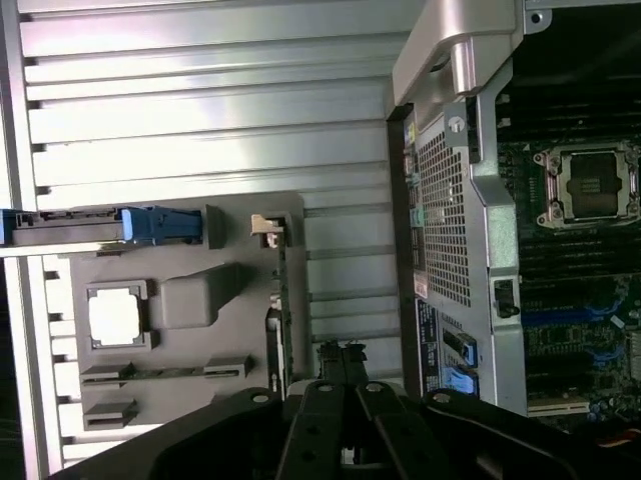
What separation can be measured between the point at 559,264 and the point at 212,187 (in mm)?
323

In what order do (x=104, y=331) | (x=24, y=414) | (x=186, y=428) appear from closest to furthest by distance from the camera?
(x=186, y=428)
(x=104, y=331)
(x=24, y=414)

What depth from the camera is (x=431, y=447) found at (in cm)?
7.7

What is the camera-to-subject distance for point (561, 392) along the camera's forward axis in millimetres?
356

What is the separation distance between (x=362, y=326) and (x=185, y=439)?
0.30m

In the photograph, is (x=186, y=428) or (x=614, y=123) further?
(x=614, y=123)

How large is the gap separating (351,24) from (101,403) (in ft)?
1.38

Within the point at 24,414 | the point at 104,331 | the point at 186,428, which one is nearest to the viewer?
the point at 186,428

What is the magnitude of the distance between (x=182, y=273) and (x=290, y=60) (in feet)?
0.72

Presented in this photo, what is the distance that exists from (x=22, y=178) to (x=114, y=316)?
159 millimetres

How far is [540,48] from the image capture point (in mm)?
271

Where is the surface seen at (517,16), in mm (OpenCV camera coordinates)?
(102, -118, 200)

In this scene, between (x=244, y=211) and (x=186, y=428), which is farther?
(x=244, y=211)

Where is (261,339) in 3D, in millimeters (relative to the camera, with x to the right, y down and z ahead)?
(-53, 88, 366)

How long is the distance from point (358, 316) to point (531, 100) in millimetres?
248

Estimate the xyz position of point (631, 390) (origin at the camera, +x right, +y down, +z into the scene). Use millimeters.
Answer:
(287, 134, 359)

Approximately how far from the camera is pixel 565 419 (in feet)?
1.16

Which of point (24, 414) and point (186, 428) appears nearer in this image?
point (186, 428)

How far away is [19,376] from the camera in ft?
1.21

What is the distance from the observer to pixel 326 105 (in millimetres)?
362

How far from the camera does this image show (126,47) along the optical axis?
1.184 feet

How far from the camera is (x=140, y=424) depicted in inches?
14.39

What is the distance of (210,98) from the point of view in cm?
36.2
